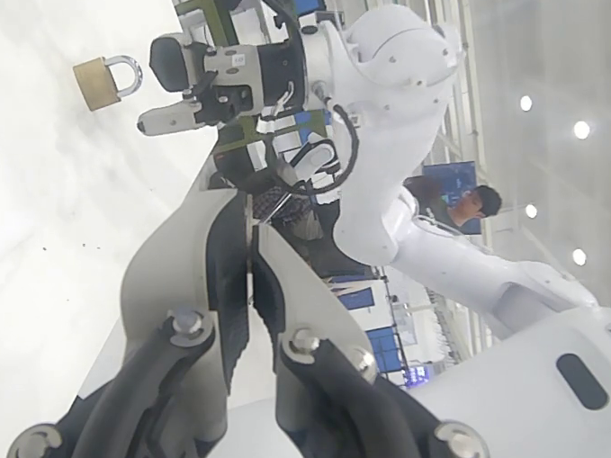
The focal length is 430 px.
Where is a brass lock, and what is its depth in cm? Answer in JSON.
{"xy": [94, 76], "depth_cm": 41.2}
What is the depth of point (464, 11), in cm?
467.5
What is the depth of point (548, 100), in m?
4.375
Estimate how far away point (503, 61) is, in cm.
472.4
